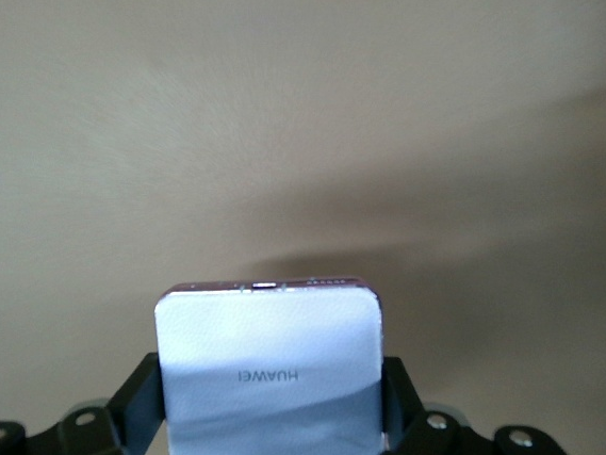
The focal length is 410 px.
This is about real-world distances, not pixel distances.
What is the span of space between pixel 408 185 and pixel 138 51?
5.98 inches

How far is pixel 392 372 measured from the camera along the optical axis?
0.14 metres

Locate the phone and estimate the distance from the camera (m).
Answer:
(268, 374), 0.134 m

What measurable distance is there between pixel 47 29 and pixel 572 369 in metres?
0.33

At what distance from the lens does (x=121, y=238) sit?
217 mm

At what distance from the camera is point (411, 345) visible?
8.91 inches

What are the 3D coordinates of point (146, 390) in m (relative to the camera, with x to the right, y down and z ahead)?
(-0.050, 0.052, 0.132)

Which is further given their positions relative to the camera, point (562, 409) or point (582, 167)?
point (562, 409)

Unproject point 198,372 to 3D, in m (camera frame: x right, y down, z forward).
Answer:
(-0.034, 0.047, 0.134)

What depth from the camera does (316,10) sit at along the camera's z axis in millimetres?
200

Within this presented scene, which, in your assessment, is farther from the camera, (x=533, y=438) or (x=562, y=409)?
(x=562, y=409)

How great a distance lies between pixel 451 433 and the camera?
10.4 cm

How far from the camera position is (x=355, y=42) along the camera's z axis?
0.663ft

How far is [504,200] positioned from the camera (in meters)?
0.21

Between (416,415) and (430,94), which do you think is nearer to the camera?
(416,415)

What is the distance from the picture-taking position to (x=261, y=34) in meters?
0.20

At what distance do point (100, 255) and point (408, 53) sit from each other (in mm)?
190

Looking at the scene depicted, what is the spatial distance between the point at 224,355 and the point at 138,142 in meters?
0.13
